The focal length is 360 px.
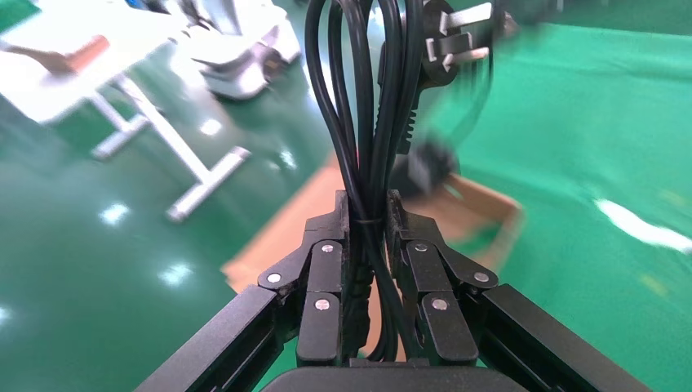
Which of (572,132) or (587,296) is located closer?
(587,296)

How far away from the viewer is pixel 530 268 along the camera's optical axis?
0.420 meters

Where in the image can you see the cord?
(365, 98)

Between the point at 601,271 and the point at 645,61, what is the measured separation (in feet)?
1.253

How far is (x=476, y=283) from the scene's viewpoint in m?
0.105

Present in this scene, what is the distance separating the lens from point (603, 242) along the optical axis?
1.364 ft

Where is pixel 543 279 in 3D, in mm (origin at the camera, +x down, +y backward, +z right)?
(92, -409, 227)

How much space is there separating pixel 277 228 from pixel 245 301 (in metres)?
0.547

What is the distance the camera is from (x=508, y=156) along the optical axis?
51.9cm

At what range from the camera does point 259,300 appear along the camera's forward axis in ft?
0.322

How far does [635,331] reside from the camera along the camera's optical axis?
1.177 ft

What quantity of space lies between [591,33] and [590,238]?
0.420 metres

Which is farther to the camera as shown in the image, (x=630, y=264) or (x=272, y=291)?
(x=630, y=264)

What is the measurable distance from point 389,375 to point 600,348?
39.7 cm

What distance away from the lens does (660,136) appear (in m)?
0.474

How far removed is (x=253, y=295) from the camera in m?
0.100

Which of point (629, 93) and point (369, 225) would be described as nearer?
point (369, 225)

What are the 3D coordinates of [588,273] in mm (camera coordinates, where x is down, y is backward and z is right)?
(84, -400, 275)
